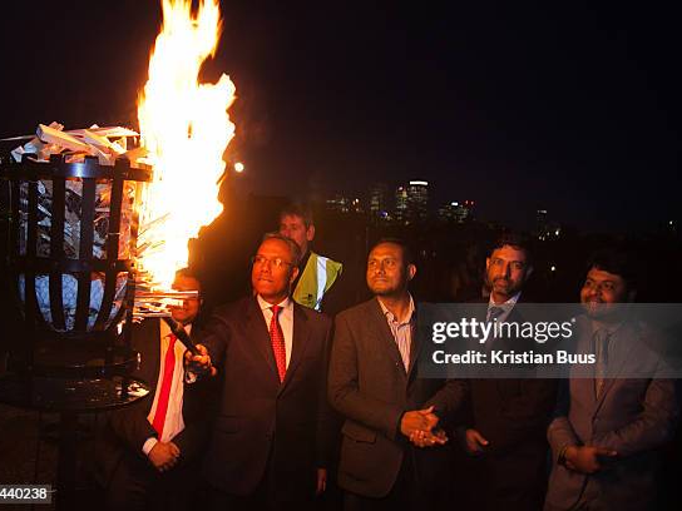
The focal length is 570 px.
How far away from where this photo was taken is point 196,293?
2558 millimetres

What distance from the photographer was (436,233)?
16.8 metres

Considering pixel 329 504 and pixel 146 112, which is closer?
pixel 146 112

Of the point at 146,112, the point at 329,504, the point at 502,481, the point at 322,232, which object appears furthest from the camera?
the point at 322,232

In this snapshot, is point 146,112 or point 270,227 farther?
point 270,227

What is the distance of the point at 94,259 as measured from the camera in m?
2.31

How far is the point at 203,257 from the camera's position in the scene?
1039 centimetres

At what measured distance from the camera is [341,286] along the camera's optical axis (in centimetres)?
570

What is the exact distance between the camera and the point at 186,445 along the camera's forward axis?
4.05 metres

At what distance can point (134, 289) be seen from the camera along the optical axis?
8.20 ft

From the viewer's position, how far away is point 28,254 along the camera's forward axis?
2310 millimetres

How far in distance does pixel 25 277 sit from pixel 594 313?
3.64 m

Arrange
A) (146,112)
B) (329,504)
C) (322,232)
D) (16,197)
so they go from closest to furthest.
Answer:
(16,197) → (146,112) → (329,504) → (322,232)

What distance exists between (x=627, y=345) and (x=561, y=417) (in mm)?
687

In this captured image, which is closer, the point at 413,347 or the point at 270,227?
the point at 413,347

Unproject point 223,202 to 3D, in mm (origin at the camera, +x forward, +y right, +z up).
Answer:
(12324, -2531, 1150)

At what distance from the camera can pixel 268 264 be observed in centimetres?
418

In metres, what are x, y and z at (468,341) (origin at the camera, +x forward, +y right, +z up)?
(4.30, 0.97, -0.65)

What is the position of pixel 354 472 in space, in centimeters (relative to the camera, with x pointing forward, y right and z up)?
(400, 9, -153)

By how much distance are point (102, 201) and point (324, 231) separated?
55.3ft

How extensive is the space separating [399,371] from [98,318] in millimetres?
2312

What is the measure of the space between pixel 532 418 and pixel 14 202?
339 centimetres

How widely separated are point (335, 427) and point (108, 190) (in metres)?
2.55
